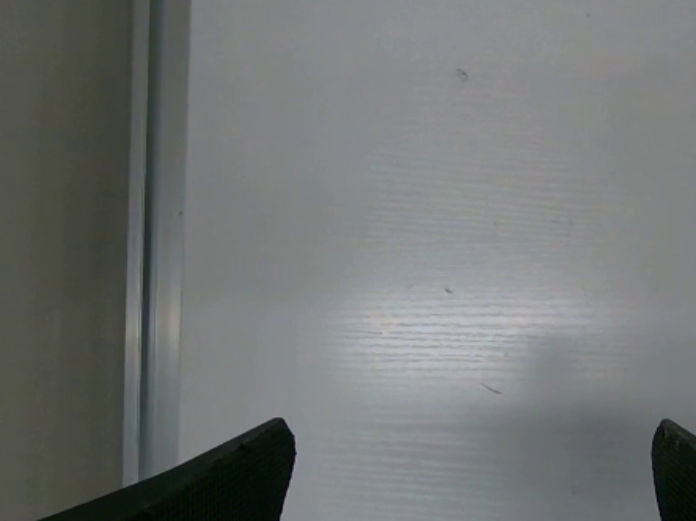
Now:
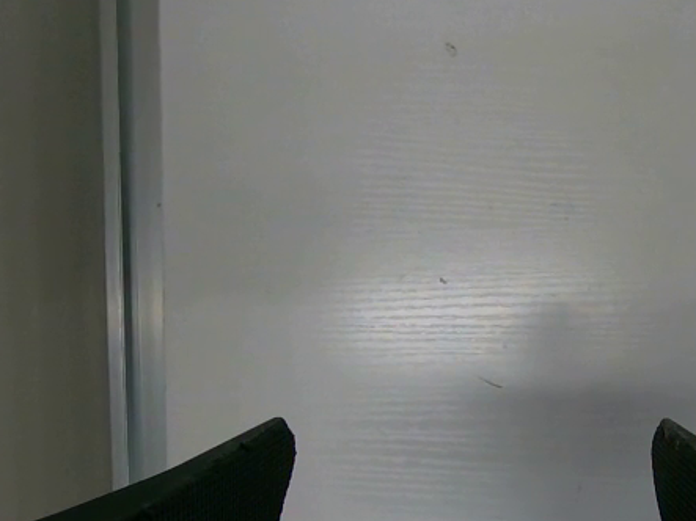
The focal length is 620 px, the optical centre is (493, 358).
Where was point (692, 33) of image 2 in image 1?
[688, 66]
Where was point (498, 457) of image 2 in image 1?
[497, 461]
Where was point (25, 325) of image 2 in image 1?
[47, 324]
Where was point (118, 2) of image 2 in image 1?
[151, 24]
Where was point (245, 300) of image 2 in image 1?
[259, 305]
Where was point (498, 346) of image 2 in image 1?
[500, 354]
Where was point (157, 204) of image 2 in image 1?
[179, 212]
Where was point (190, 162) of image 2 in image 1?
[212, 173]
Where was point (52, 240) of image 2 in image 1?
[77, 244]
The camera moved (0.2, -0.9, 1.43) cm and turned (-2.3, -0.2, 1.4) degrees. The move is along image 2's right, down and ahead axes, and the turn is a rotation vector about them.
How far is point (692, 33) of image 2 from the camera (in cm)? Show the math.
In image 1: (688, 66)
Lens distortion: small
Corrected for the turn = (688, 66) rotated by (2.3, 0.2, -1.4) degrees = (687, 30)
Parallax in x = 687 - 692 = -5 px, too small to triangulate
Depth ≈ 29.7 cm
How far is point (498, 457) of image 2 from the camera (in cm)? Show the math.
In image 1: (497, 461)
Lens distortion: small
Corrected for the turn = (497, 461) rotated by (2.3, 0.2, -1.4) degrees = (501, 435)
Parallax in y = 435 - 457 = -22 px
Pixels from centre = 435 - 358 = 77 px
Depth = (focal length × move down - pixels from centre × move ahead) / parallax = (620 × (-0.9) - 77 × 1.43) / (-22) = (-558 - 110.11) / (-22) = -668.11 / (-22) = 30.4 cm
